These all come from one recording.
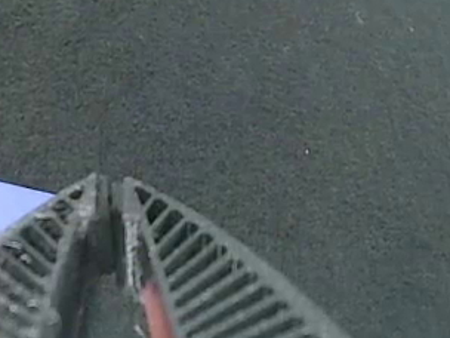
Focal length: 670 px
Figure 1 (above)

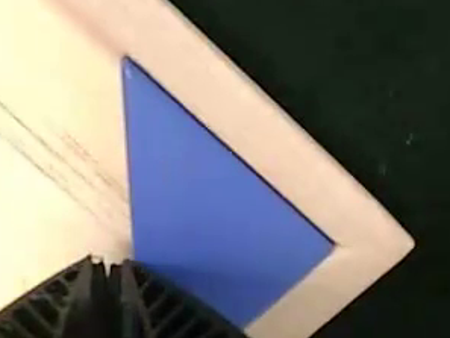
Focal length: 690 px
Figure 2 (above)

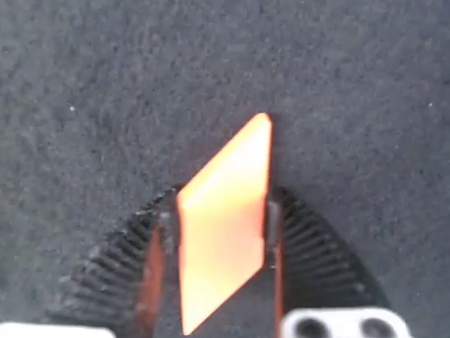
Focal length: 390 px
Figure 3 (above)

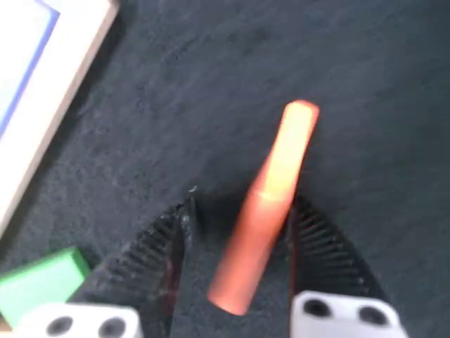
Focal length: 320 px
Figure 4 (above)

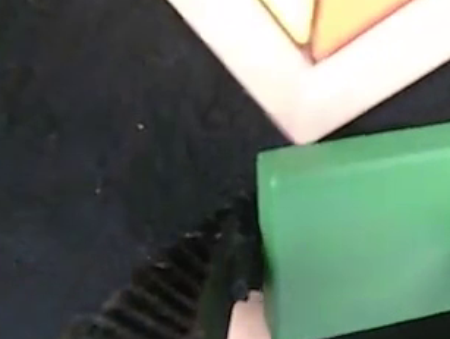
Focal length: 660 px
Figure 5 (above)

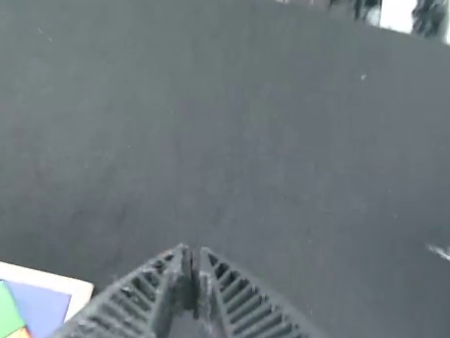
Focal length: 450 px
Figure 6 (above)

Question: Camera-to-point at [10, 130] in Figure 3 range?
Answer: 104 mm

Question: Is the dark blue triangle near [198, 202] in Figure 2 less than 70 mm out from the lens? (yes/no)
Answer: no

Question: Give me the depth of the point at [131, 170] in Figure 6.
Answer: 325 mm

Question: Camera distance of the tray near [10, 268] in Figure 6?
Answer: 301 mm

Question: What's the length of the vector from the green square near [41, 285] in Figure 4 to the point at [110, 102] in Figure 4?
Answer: 77 mm

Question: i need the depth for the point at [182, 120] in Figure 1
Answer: 228 mm

